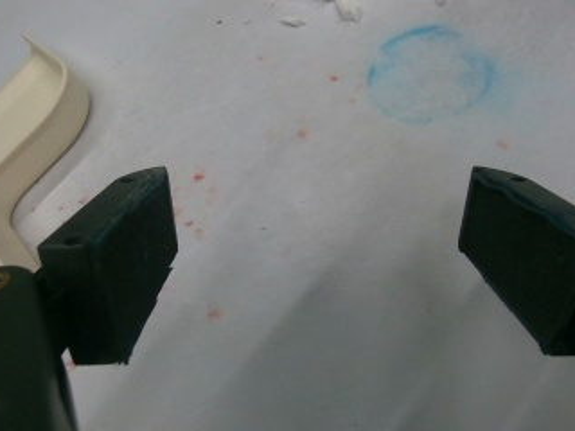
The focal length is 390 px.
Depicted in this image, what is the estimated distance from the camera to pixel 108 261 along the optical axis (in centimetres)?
7.2

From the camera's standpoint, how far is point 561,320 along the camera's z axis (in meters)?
0.070

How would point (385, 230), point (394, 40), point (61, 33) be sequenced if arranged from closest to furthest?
point (385, 230)
point (394, 40)
point (61, 33)

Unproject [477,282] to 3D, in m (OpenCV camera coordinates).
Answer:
(0.054, 0.019, 0.109)

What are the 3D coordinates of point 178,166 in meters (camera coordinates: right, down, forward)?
(-0.046, -0.021, 0.168)

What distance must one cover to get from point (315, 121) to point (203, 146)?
0.049 meters

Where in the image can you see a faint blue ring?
(430,72)

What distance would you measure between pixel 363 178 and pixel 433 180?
23 mm

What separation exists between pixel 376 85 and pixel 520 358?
0.350ft

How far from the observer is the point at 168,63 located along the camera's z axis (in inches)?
8.04

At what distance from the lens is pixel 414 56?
15.3 centimetres

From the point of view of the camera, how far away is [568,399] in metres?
0.091

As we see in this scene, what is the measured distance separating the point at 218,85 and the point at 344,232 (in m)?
0.100

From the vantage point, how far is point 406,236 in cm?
12.2

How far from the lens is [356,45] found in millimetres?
166

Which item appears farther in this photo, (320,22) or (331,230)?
(320,22)

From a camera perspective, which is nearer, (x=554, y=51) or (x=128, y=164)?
(x=554, y=51)

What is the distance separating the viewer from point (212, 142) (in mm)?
168
